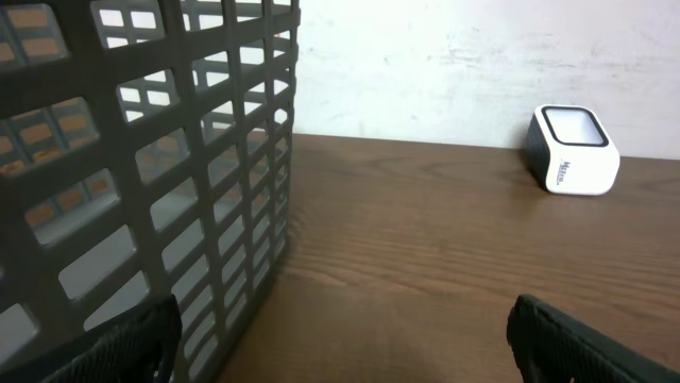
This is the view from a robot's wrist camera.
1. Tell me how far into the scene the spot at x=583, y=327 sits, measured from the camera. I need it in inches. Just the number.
2.9
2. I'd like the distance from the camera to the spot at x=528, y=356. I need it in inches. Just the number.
3.4
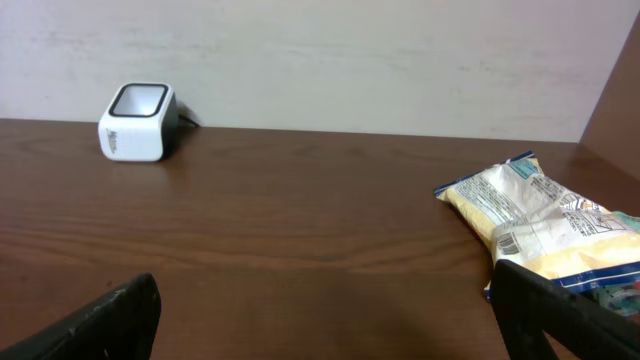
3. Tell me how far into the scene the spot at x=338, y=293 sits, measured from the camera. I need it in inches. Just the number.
11.9
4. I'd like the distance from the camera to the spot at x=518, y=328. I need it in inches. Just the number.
3.2
